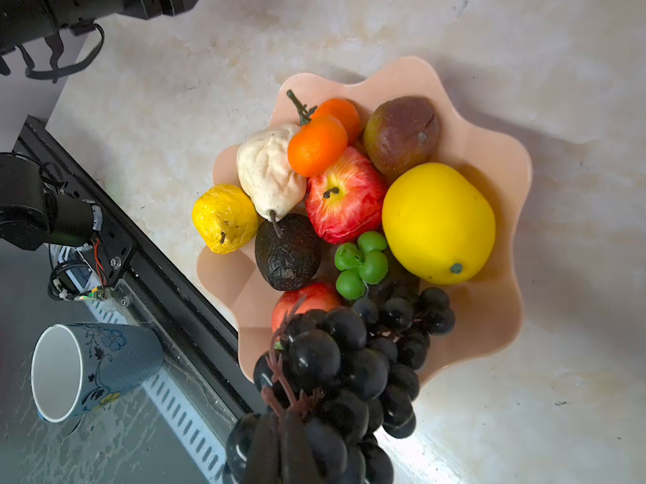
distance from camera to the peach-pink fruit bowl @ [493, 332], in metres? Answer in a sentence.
From where the picture was taken, the peach-pink fruit bowl @ [493, 332] is about 0.19 m away.
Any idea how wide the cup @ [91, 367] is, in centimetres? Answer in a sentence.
To fit around the cup @ [91, 367], the fingers should spread 7 cm.
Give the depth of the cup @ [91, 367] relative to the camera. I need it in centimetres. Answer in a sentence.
The range from the camera to the cup @ [91, 367] is 29 cm.
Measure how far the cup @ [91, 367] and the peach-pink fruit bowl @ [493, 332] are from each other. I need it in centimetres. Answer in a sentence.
The cup @ [91, 367] and the peach-pink fruit bowl @ [493, 332] are 31 cm apart.
